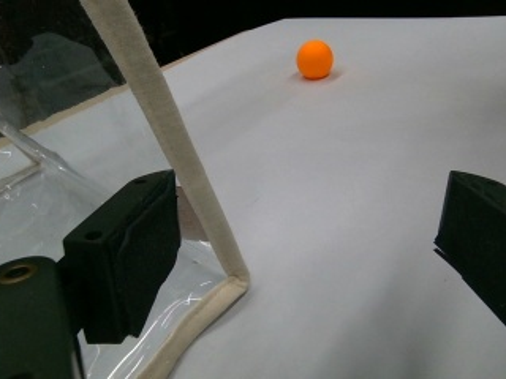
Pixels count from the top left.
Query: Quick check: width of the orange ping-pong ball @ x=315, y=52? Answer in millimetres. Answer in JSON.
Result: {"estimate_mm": 39}
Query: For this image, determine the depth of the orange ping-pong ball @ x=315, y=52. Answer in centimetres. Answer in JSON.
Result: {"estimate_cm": 35.9}
